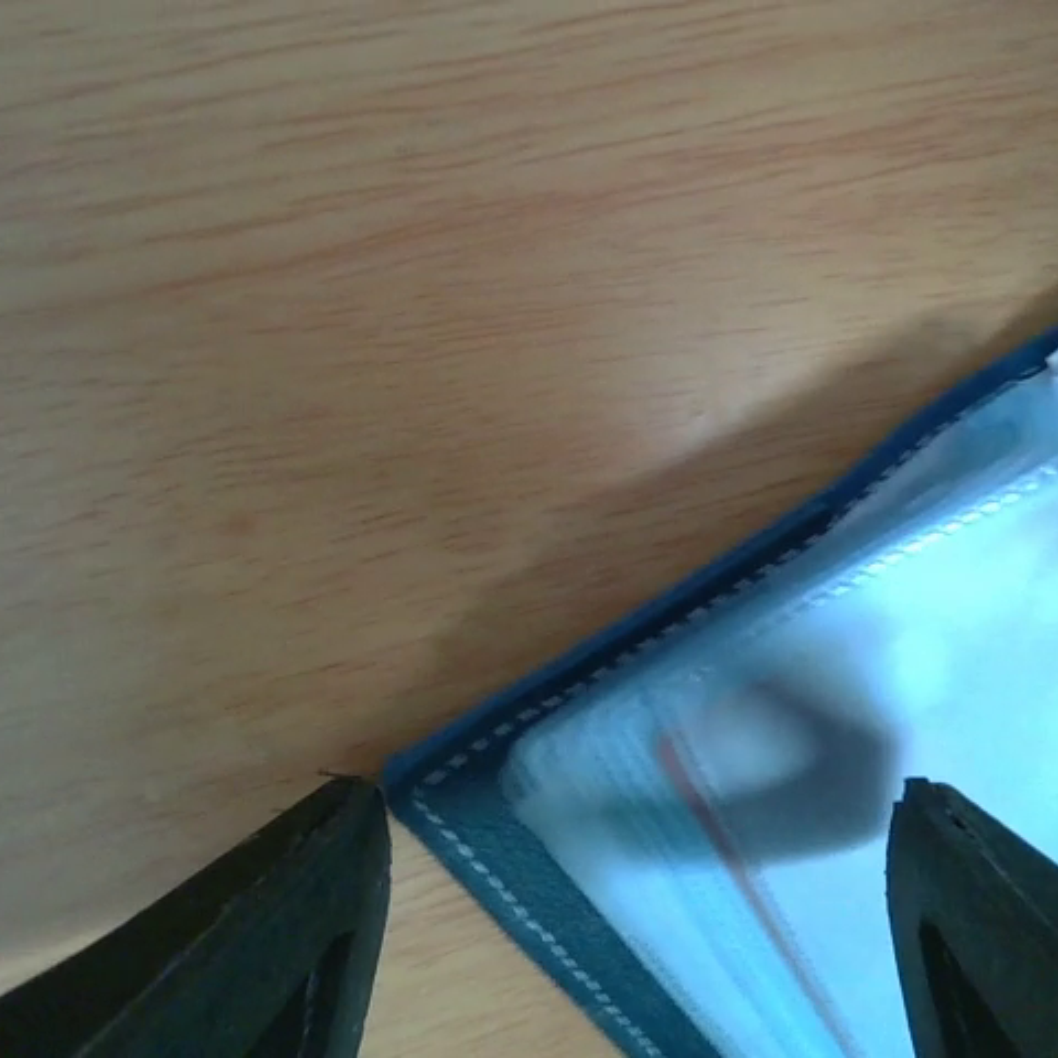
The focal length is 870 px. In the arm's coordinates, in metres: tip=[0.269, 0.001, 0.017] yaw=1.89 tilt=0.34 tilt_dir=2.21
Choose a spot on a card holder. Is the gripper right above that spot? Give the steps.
Card holder: at (450, 792)
Spot straight below the gripper: (635, 823)
Error right in the picture ~ -0.020 m
Error up in the picture ~ 0.003 m
Picture right, in the arm's axes = (cos(yaw), sin(yaw)) = (cos(1.89), sin(1.89)) = (-0.314, 0.949)
Picture up, in the arm's axes = (-sin(yaw), cos(yaw)) = (-0.949, -0.314)
Move = error right * picture right + error up * picture up = -0.020 * (-0.314, 0.949) + 0.003 * (-0.949, -0.314) = (0.003, -0.020) m
New position = tip + move = (0.269, 0.001) + (0.003, -0.020) = (0.272, -0.019) m
Distance to move = sqrt(0.003**2 + (-0.020)**2) = 0.02022 m
Lined up (within 0.02 m)? 0.02022 >= 0.02, so no
